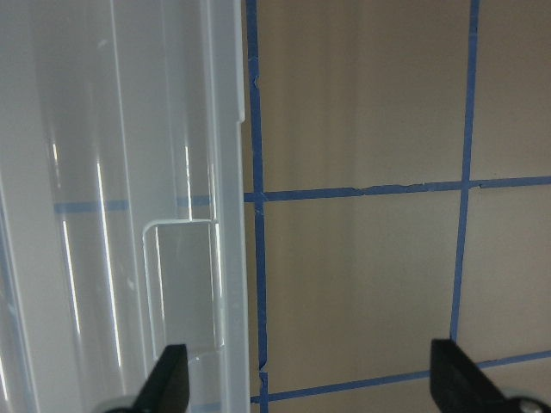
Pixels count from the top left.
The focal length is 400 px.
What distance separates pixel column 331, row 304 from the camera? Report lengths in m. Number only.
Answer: 0.458
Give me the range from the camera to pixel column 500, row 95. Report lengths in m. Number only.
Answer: 0.444
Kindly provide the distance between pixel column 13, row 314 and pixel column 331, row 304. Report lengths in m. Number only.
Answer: 0.328
